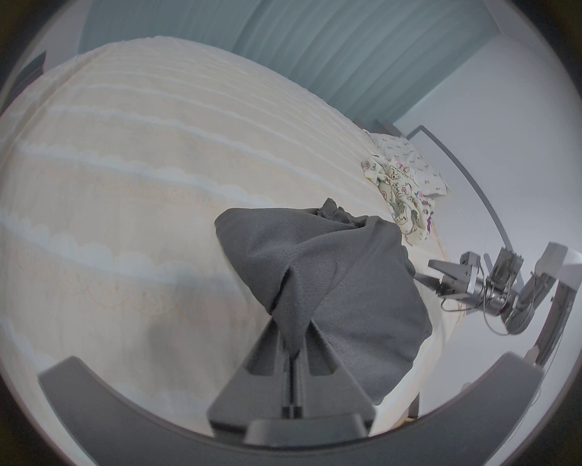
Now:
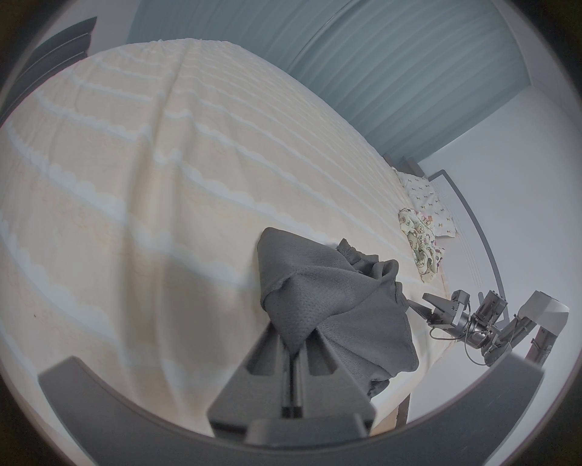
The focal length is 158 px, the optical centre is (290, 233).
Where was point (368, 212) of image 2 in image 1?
[276, 141]
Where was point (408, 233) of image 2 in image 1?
[378, 182]
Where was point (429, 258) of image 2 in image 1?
[413, 209]
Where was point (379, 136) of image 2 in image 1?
[343, 100]
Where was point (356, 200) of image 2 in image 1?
[247, 126]
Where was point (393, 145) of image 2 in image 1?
[362, 109]
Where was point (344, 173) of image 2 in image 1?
[239, 104]
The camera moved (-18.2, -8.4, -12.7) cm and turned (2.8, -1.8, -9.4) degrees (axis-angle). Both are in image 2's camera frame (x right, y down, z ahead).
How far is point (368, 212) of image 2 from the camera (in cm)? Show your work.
Same point in image 1: (276, 141)
Lens distortion: too large to triangulate
Depth by eye ≈ 35.9 cm
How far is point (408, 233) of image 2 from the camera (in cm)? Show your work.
Same point in image 1: (378, 182)
Lens distortion: too large to triangulate
Depth by eye ≈ 54.0 cm
